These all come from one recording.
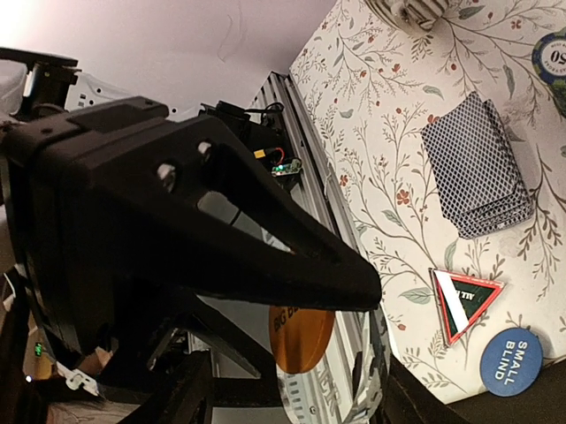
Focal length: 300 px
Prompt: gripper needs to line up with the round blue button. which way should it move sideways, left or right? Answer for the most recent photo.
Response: Right

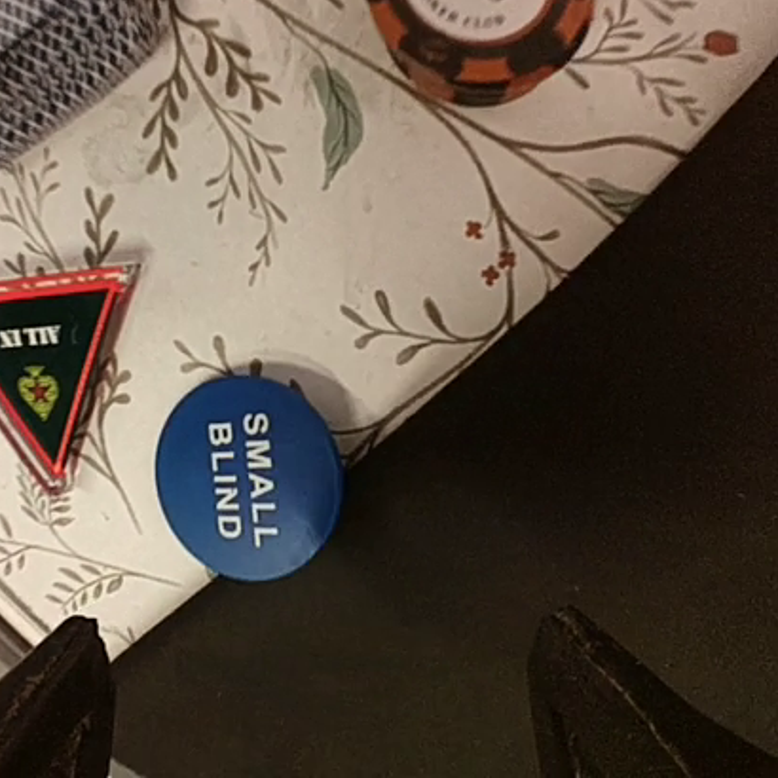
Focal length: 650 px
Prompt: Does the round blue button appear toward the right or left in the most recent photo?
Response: Left

